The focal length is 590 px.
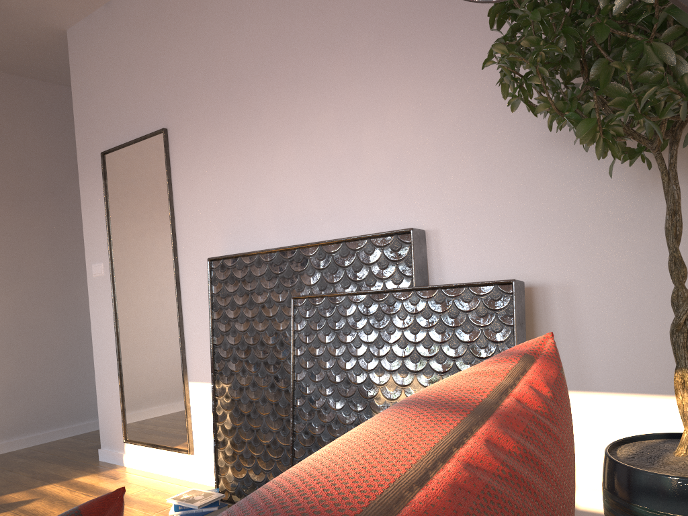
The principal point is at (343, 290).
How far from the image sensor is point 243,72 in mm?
2965

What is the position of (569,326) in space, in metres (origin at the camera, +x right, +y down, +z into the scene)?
(0.77, 0.12, 2.04)

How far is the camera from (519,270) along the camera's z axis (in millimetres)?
2135

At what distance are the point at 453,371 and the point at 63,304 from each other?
3883mm

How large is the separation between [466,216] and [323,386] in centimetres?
90

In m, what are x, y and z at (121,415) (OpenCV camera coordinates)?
(-1.41, 0.79, 3.78)

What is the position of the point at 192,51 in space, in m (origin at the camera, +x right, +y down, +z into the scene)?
(-0.82, -1.29, 3.20)

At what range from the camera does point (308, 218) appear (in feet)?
9.02

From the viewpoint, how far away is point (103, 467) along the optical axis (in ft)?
12.6

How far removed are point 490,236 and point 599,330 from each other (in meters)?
0.51

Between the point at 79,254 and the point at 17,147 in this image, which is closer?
the point at 17,147

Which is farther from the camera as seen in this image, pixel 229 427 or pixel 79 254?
pixel 79 254

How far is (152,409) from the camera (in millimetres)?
3588

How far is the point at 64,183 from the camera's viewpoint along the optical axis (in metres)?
4.96

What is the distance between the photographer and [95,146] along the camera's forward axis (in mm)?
3865

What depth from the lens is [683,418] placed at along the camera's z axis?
4.91 feet

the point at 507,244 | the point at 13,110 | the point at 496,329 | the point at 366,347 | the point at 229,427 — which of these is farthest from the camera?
the point at 13,110

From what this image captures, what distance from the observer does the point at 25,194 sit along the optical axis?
4.71 meters

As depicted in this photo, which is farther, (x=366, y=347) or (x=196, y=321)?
(x=196, y=321)

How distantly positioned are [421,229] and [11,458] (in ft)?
11.8

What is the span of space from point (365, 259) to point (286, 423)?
87 centimetres

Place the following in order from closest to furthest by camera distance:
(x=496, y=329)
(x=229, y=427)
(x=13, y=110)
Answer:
(x=496, y=329), (x=229, y=427), (x=13, y=110)

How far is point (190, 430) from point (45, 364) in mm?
2052
